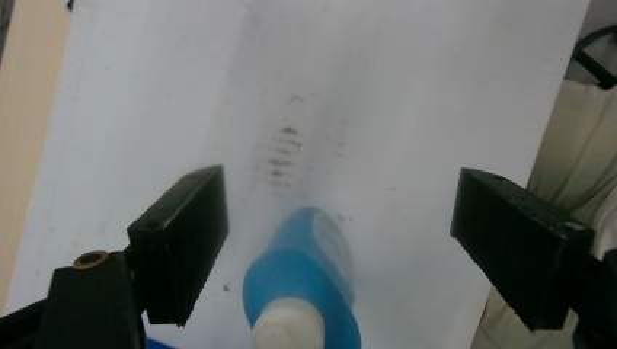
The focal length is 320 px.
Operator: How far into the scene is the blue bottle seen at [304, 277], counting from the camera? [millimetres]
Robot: 162 millimetres
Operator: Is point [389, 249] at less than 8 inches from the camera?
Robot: no
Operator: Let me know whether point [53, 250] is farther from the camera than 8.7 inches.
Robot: yes
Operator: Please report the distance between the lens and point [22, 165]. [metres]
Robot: 0.363 metres
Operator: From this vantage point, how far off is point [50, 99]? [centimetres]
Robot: 36.6 centimetres
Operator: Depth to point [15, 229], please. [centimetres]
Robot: 35.9 centimetres
